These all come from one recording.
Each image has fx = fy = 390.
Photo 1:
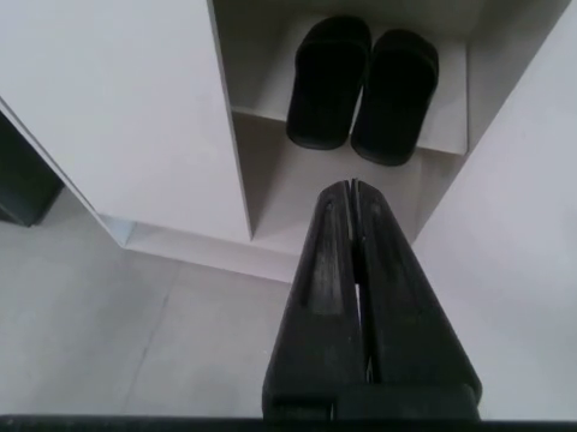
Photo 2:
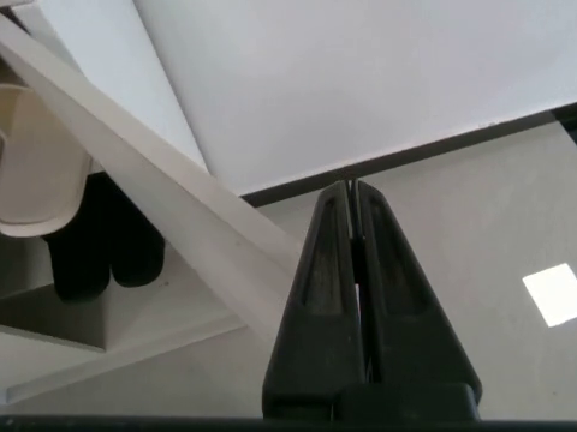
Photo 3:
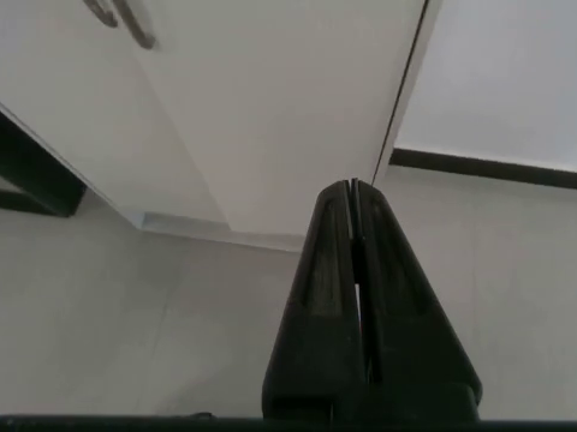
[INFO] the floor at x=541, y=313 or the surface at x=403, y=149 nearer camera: the floor at x=541, y=313
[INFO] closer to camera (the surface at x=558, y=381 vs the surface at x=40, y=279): the surface at x=558, y=381
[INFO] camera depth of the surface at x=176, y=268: 104.9 cm
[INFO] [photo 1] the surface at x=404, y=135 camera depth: 49.0 cm
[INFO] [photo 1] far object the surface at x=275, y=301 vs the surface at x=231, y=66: the surface at x=275, y=301
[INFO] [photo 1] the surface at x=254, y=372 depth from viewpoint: 74.8 cm
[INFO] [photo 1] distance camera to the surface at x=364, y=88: 52.0 cm
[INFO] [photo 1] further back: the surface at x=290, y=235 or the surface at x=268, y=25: the surface at x=290, y=235
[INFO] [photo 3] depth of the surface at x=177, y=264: 105.2 cm
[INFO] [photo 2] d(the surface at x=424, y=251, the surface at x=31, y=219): 88.2 cm
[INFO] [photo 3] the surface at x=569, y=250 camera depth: 97.6 cm
